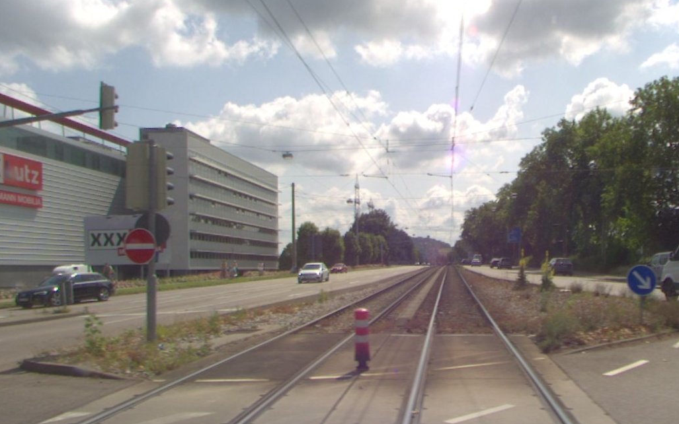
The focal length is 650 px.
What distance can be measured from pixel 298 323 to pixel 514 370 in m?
9.24

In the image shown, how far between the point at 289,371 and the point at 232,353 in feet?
7.36

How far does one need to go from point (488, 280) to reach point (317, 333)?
94.4 ft

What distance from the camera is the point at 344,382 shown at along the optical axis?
25.7 ft

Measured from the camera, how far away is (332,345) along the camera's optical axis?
11510mm

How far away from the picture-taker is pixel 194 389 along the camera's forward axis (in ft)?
25.2

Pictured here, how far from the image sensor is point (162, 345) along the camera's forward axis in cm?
1139

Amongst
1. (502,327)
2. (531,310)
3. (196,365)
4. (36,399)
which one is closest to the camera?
(36,399)

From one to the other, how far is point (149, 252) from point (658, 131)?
4226cm

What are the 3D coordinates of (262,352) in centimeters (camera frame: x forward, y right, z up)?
(1085, -127, -225)

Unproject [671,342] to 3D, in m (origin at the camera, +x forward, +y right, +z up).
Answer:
(10.70, 5.81, -2.19)

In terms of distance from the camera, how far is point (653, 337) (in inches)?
425

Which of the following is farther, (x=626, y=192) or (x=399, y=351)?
(x=626, y=192)

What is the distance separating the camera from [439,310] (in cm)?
2113

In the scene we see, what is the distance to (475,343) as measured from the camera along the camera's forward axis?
1135 centimetres

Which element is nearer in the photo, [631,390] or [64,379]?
[631,390]

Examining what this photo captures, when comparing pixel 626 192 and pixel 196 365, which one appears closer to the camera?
pixel 196 365

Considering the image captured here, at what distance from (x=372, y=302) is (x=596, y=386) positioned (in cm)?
1892

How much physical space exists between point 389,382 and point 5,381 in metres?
4.90

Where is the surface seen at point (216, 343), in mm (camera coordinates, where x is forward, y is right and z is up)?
(11587, -2144, -2251)

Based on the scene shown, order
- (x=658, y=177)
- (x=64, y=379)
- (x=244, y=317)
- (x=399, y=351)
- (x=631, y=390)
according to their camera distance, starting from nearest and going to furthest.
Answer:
(x=631, y=390)
(x=64, y=379)
(x=399, y=351)
(x=244, y=317)
(x=658, y=177)

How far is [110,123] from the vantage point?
18.3 m

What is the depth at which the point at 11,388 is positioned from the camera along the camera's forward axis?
8.28 meters
